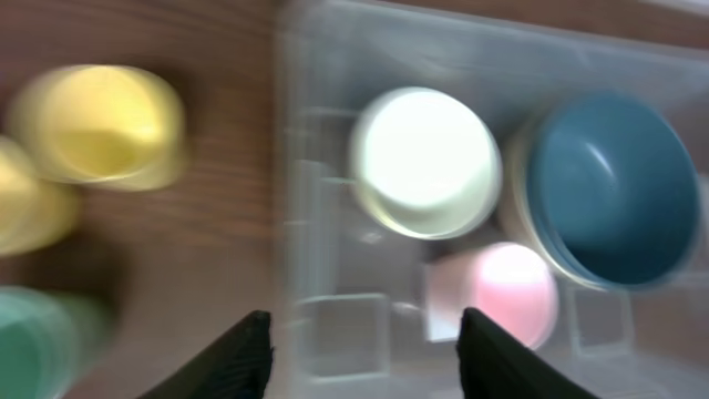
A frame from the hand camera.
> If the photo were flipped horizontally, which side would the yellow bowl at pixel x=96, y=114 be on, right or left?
right
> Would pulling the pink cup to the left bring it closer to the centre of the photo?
yes
